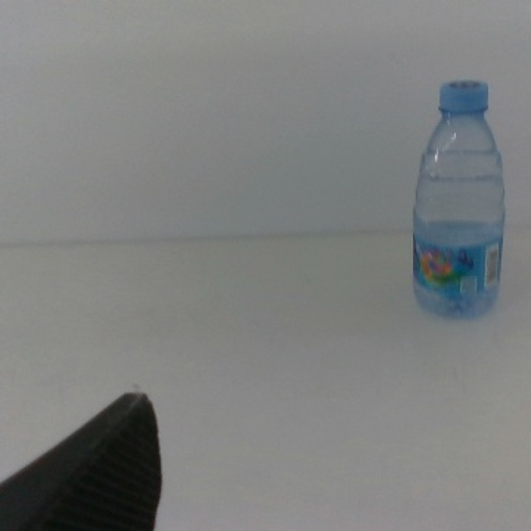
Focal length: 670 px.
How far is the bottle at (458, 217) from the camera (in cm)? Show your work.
Physical size: about 16.9 cm
Edge pixels: (458, 81), (458, 316)
Size in the image = 316 - 81 = 235 px
Depth = focal length * physical size / size in the image = 670 * 16.9 / 235 = 48.2 cm
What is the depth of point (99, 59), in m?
0.592
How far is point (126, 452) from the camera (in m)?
0.100
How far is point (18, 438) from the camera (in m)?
0.401
